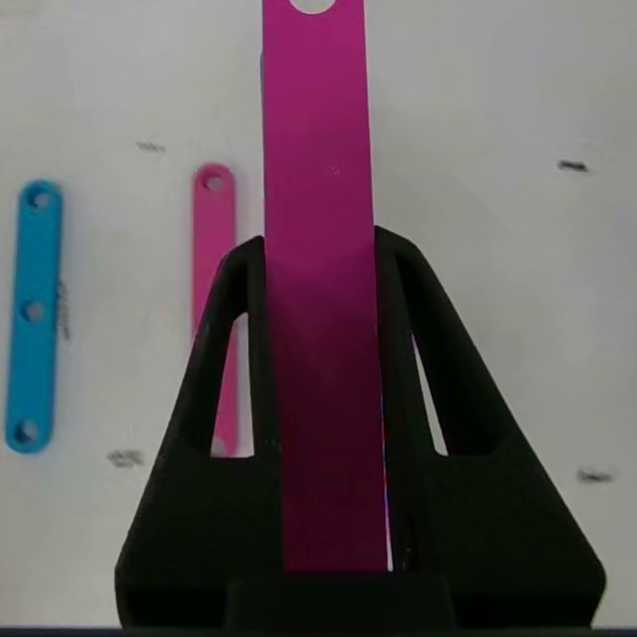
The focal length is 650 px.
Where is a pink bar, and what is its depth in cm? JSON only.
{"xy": [317, 215], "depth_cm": 12.4}
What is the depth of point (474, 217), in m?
0.28
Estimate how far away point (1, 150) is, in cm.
30.4
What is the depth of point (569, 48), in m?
0.29
